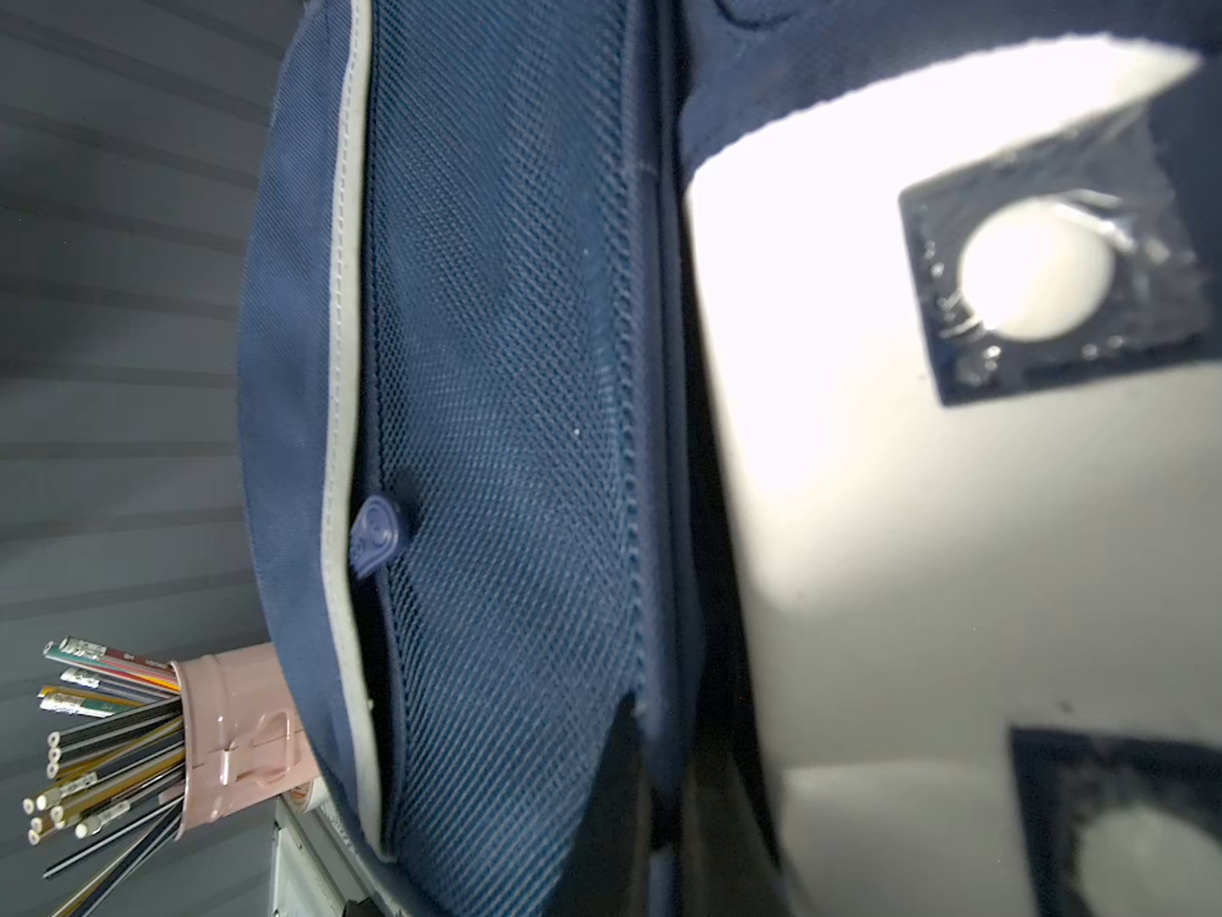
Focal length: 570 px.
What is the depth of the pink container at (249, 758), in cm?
32.9
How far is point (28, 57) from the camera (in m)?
0.410
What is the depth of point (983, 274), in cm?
6.1
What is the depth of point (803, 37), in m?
0.071
